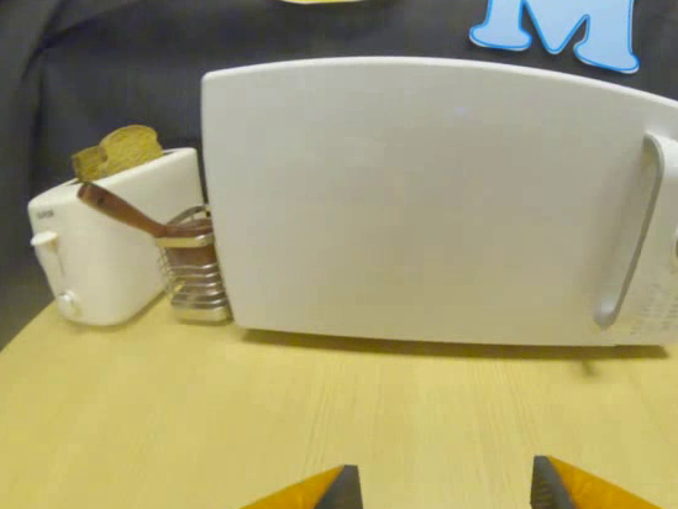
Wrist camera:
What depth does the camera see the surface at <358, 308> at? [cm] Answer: 32.5 cm
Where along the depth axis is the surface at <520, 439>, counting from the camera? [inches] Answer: 8.9 in
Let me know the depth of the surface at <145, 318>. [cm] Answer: 41.9 cm
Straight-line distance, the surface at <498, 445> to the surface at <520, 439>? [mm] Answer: 18 mm
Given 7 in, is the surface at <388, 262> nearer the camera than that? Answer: Nope
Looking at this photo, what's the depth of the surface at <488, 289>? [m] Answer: 0.292 m
